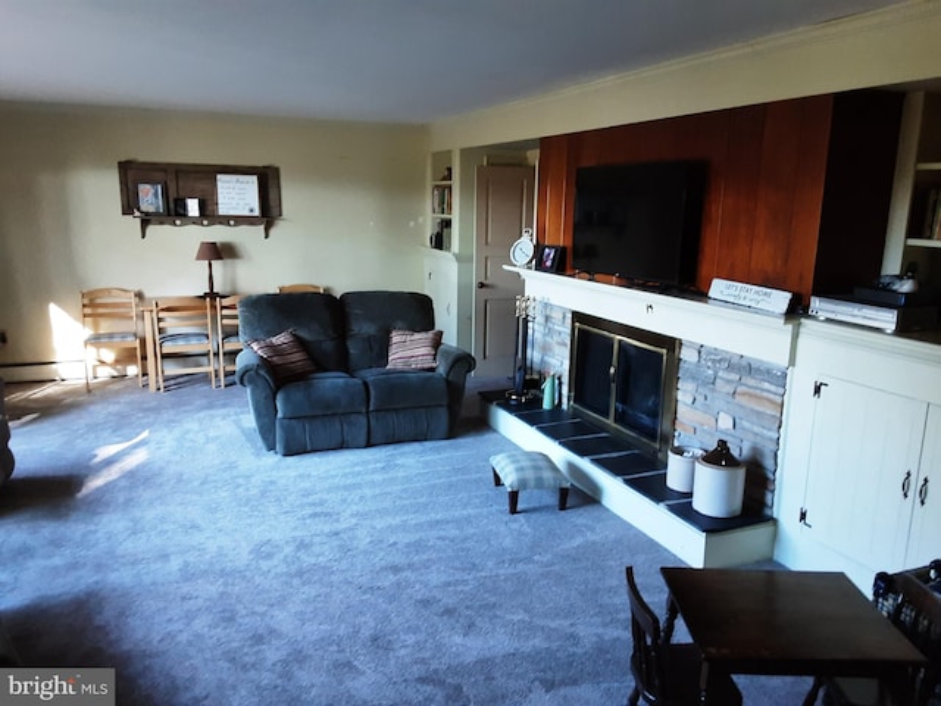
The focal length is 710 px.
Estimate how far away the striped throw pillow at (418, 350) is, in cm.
510.5
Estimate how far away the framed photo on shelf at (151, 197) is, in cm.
623.0
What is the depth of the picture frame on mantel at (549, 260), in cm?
482.8
